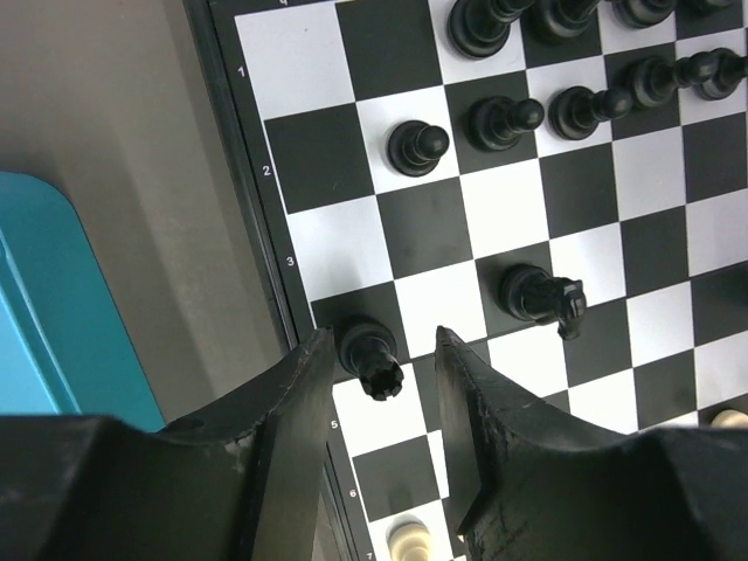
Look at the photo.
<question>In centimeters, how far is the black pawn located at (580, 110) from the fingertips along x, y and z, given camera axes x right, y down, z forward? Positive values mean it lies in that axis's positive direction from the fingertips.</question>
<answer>(7.8, -8.6, 2.9)</answer>
